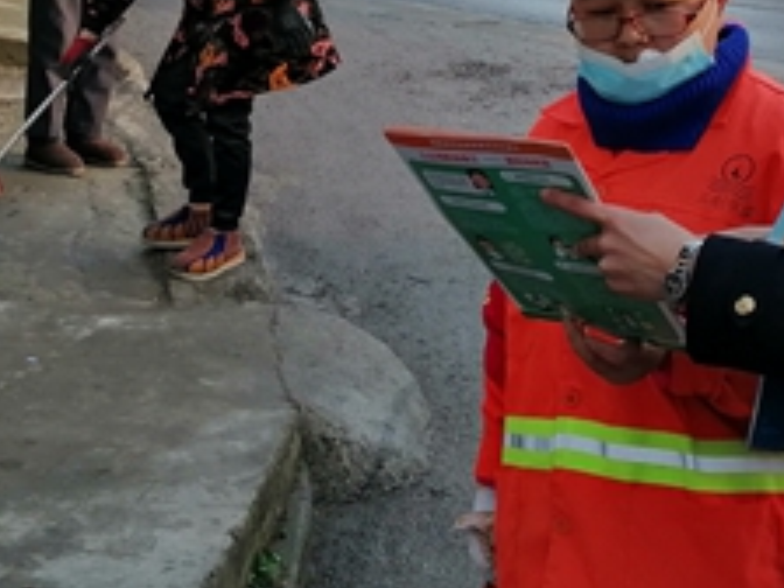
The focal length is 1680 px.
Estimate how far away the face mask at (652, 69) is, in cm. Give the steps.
Edges: (578, 76), (711, 64)
Physical span: about 13.8 cm
Span in pixels = sqrt((711 - 578)^2 + (76 - 64)^2) = 134 px
Distance = focal length * physical span / span in pixels = 1680 * 13.8 / 134 = 173.0 cm
